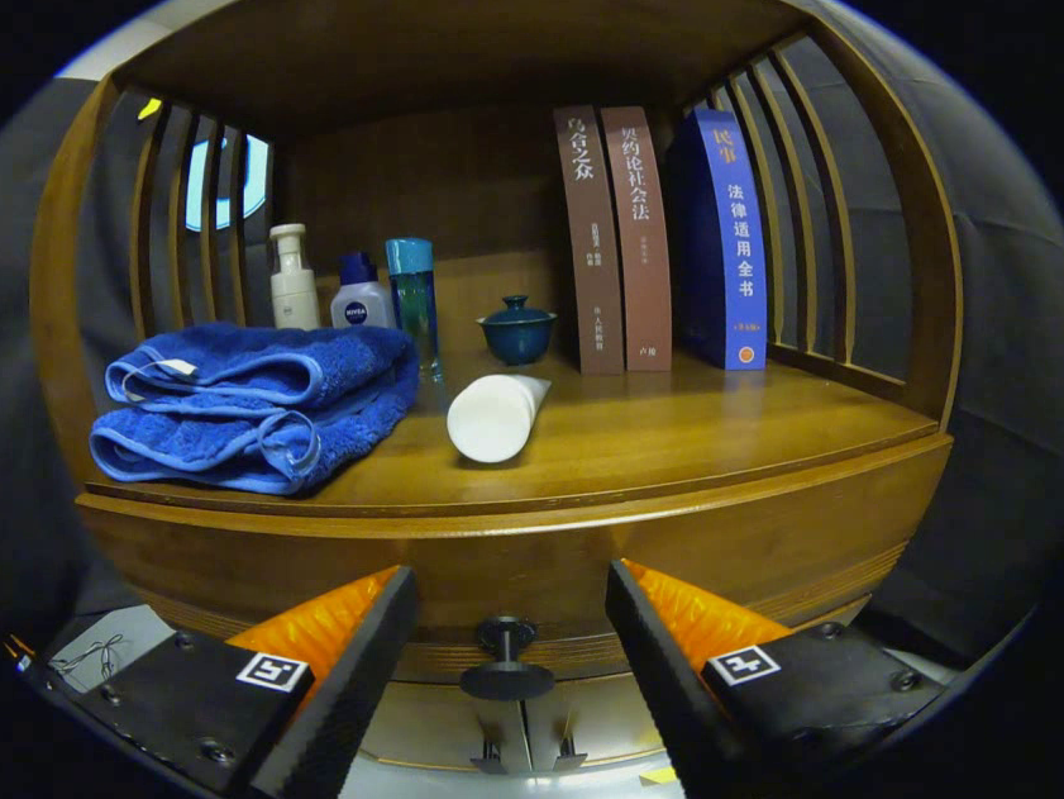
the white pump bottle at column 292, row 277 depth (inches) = 13
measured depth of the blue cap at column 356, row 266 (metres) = 0.35
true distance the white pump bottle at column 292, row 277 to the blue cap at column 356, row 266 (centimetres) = 6
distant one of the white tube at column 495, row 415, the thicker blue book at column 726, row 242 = thicker blue book
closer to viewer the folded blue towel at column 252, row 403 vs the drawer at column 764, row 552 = drawer
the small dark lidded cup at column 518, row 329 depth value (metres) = 0.35
